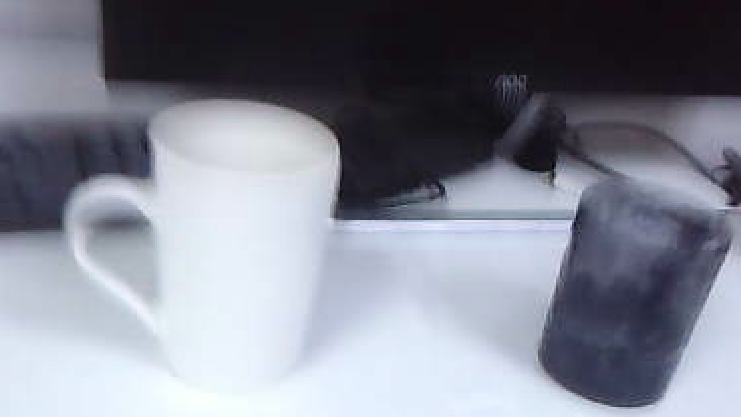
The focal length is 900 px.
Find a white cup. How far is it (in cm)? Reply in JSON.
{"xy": [235, 203], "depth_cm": 38.1}
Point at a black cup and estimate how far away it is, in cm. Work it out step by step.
Position in the image: (646, 253)
Opposite edges: (595, 400), (665, 191)
Span in pixels = √((665 − 595)² + (400 − 191)²) = 220 px
Physical span ≈ 11.4 cm
Depth = focal length × physical span / span in pixels = 900 × 11.4 / 220 = 46.6 cm
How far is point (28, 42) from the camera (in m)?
0.622
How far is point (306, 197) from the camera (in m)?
0.390
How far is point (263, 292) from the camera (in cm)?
41.1
